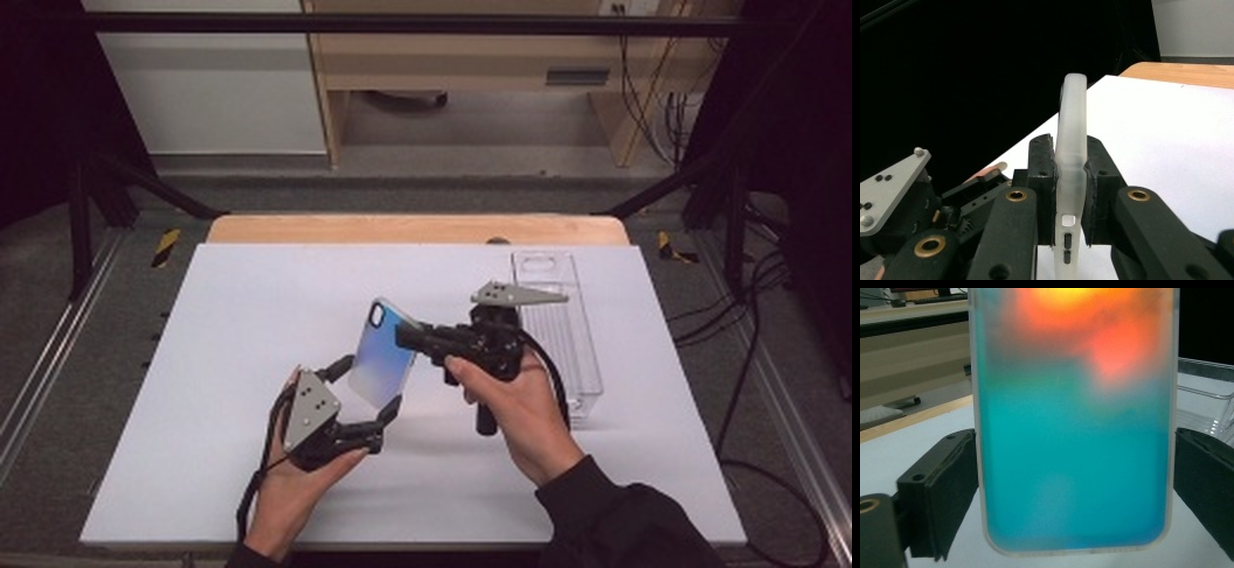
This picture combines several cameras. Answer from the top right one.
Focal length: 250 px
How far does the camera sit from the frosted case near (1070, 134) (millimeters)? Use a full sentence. Measured from the camera, the frosted case near (1070, 134) is 94 millimeters away.
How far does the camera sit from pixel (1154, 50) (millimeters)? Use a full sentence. Measured from the camera, pixel (1154, 50) is 1451 millimeters away.
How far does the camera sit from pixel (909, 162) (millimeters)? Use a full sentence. Measured from the camera, pixel (909, 162) is 183 millimeters away.
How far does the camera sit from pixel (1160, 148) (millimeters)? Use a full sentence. Measured from the camera, pixel (1160, 148) is 355 millimeters away.
